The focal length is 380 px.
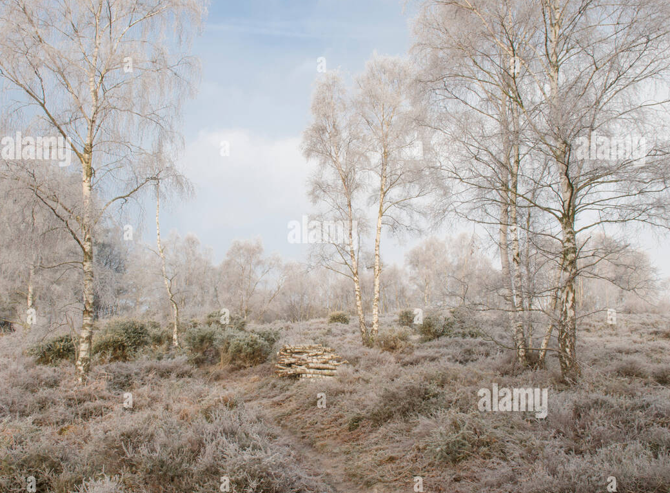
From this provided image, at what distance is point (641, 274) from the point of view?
22.5 feet

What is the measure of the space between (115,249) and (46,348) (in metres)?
20.4

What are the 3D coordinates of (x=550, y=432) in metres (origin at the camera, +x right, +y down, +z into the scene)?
(2.64, 2.28, 4.68)

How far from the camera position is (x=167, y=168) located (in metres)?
10.1

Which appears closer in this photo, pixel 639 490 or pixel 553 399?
pixel 639 490

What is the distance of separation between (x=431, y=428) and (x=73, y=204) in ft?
31.6

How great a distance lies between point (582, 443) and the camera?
4336 mm

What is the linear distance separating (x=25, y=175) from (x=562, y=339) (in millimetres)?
11351

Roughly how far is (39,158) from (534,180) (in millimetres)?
10598

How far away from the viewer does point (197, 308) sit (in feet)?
115

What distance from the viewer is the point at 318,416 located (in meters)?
7.87

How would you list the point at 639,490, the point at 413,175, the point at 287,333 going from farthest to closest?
1. the point at 287,333
2. the point at 413,175
3. the point at 639,490

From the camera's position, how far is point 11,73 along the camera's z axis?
8466 mm

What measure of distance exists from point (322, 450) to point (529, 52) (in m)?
9.93

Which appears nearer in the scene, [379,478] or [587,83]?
[379,478]

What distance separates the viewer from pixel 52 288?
1976 centimetres

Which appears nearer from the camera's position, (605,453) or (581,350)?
(605,453)

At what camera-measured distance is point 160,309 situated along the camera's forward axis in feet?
98.8

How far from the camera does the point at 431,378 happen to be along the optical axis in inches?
297

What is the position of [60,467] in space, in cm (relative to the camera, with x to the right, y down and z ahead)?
(-307, 247, 406)

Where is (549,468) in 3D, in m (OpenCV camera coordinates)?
(2.22, 2.30, 3.93)

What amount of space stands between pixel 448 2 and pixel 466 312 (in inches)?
272

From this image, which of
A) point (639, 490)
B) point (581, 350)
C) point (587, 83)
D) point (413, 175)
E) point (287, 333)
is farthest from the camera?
point (287, 333)
